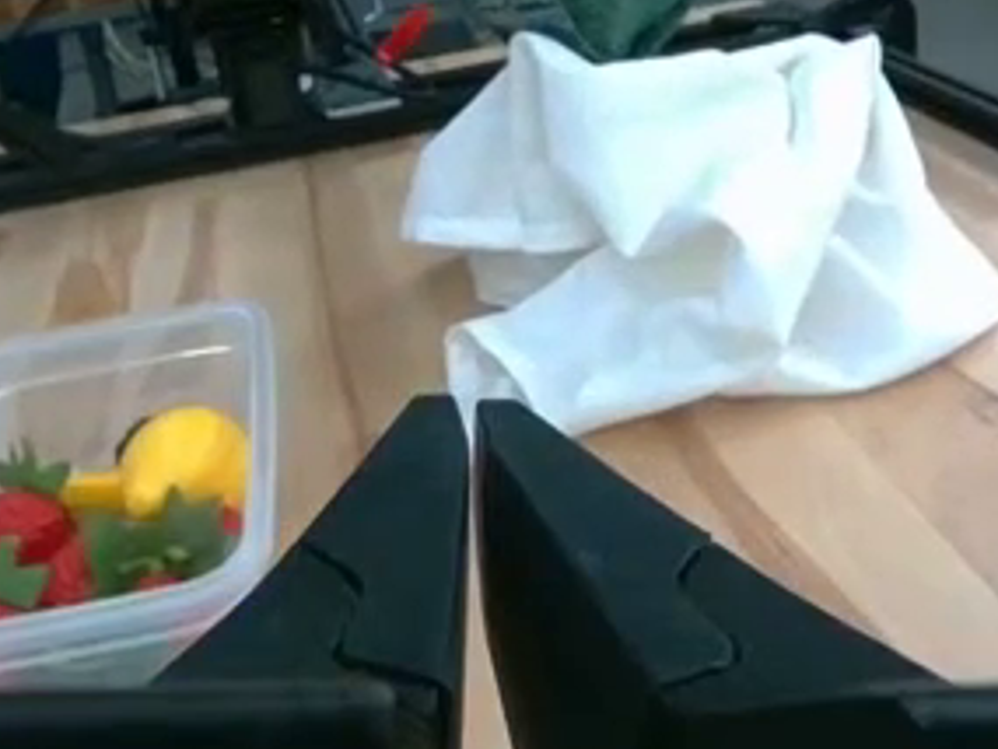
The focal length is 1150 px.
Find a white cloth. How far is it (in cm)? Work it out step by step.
Pixel: (684, 204)
Endpoints: (459, 248), (923, 177)
Size in the image = √((923 − 459)² + (248 − 177)²) = 469 px
True size ≈ 17.7 cm
Distance from the camera = focal length × true size ÷ size in the image = 1150 × 17.7 ÷ 469 = 43.4 cm
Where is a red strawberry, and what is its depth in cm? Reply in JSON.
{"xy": [22, 516], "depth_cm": 36.6}
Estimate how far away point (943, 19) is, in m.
3.409
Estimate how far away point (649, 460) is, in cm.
38.2
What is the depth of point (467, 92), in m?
0.746
